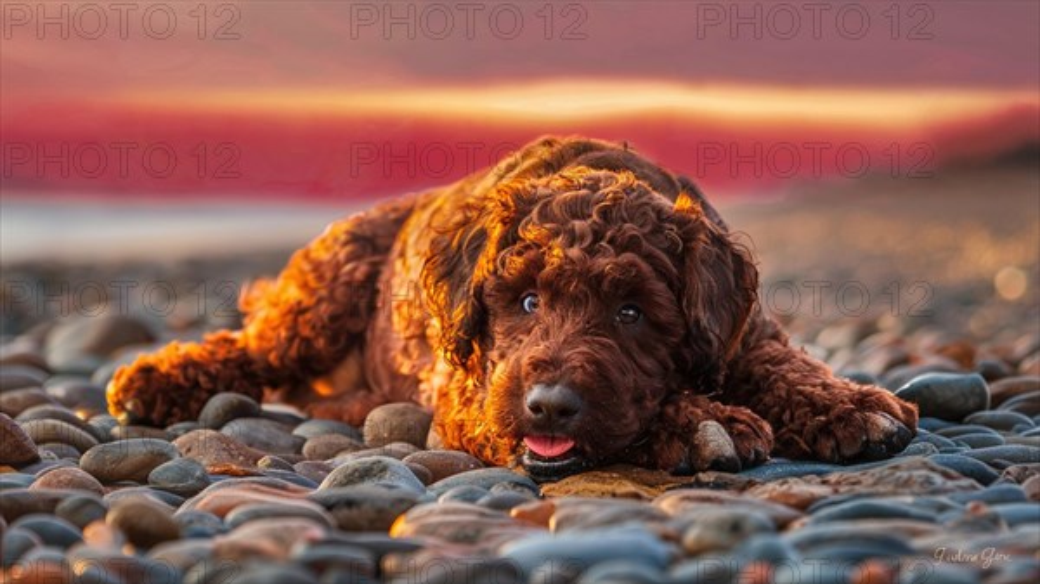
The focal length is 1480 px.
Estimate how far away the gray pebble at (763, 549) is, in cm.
484.2
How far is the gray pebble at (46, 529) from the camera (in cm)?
533.2
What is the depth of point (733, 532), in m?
5.086
